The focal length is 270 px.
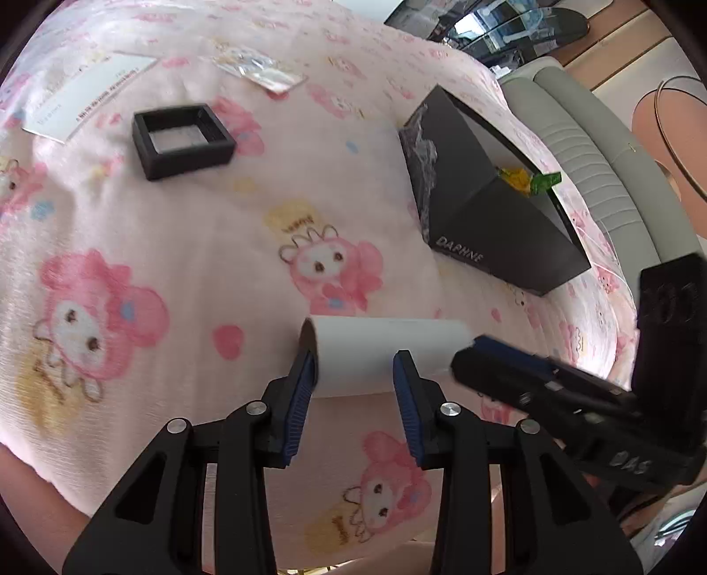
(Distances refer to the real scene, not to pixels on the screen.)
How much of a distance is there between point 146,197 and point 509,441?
21.1 centimetres

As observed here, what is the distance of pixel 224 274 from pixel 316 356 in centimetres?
6.9

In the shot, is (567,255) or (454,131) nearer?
(454,131)

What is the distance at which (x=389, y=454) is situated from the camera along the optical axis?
14.6 centimetres

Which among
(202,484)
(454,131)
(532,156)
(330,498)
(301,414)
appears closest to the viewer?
(202,484)

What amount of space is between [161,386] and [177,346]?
0.022 m

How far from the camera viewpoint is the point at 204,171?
0.158m

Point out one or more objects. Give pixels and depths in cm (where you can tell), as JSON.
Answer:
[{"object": "white paper roll", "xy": [380, 353], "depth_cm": 12.0}, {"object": "white envelope", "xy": [85, 97]}, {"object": "pink blanket", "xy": [198, 248], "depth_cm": 13.4}, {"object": "clear printed packet", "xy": [261, 73]}, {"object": "grey sofa", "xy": [587, 132]}, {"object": "open black box marked DAPHNE", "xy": [485, 213], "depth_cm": 23.5}]

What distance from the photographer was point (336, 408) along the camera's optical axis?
0.466 feet

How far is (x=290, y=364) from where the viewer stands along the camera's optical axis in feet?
0.453

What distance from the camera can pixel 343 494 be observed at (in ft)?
0.386

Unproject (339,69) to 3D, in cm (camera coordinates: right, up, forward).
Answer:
(-2.2, 36.9, 34.9)

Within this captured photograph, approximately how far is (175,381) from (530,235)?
13.48 inches

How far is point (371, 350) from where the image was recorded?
11.8 centimetres

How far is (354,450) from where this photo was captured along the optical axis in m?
0.134

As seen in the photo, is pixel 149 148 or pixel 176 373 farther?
pixel 149 148

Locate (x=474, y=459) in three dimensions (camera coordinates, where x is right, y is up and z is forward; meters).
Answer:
(0.031, -0.044, 0.054)

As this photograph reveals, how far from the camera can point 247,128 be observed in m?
0.193
